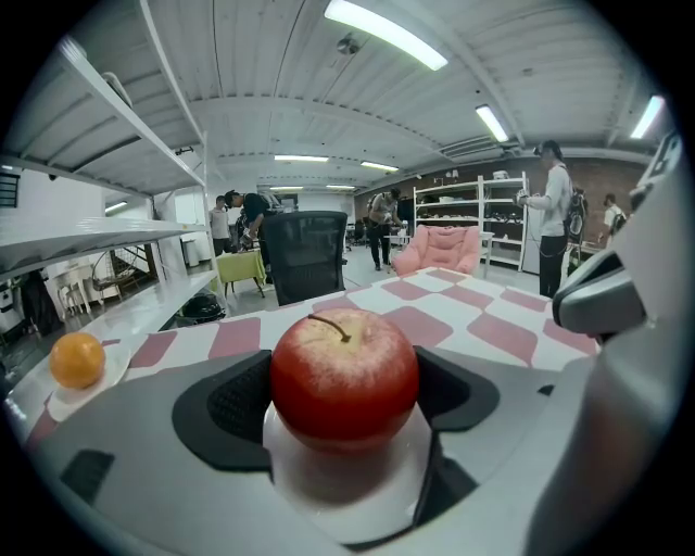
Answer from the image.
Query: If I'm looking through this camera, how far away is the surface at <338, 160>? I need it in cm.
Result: 400.9 cm.
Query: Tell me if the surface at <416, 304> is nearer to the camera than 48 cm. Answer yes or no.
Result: Yes.
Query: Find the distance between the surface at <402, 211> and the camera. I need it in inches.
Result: 198.9 in.
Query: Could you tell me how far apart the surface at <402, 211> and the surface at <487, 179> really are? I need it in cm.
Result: 266.0 cm.
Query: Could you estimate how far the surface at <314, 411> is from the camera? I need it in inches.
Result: 2.6 in.
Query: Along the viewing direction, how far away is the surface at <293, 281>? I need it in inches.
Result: 39.9 in.
